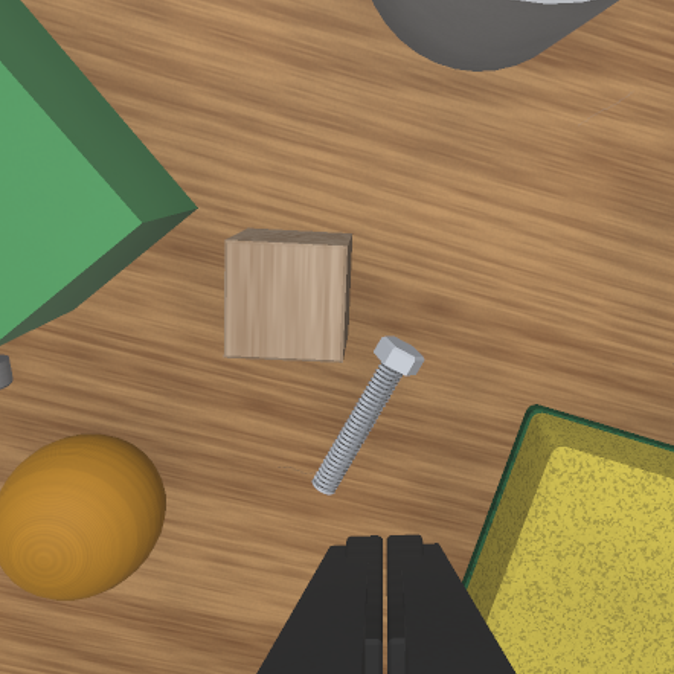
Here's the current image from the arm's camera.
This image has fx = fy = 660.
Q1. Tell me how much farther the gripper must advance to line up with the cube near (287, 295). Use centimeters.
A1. That'd be 5.3 cm.

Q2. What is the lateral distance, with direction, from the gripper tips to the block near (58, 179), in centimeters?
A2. From here, 7.0 cm to the left.

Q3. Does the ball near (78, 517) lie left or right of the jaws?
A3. Left for the ball near (78, 517).

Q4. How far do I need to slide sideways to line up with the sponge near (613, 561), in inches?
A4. Looks like 2.4 in to the right.

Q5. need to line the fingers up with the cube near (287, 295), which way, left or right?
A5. For the cube near (287, 295), it's left.

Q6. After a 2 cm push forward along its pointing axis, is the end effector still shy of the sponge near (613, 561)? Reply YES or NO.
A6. YES

